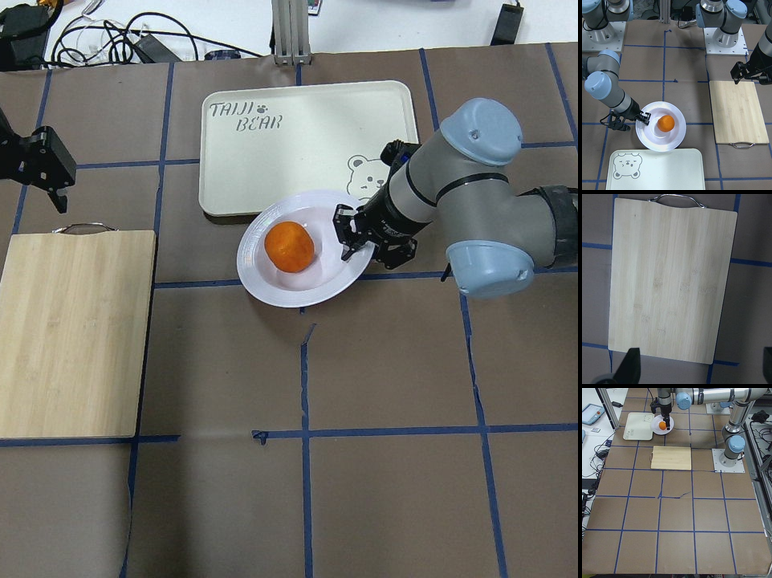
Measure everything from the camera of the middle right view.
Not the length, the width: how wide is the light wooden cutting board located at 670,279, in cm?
The true width of the light wooden cutting board located at 670,279 is 24.4 centimetres.

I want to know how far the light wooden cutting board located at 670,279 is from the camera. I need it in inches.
The light wooden cutting board located at 670,279 is at a depth of 16.7 inches.

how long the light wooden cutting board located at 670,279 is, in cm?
The estimate for the length of the light wooden cutting board located at 670,279 is 35.2 centimetres.

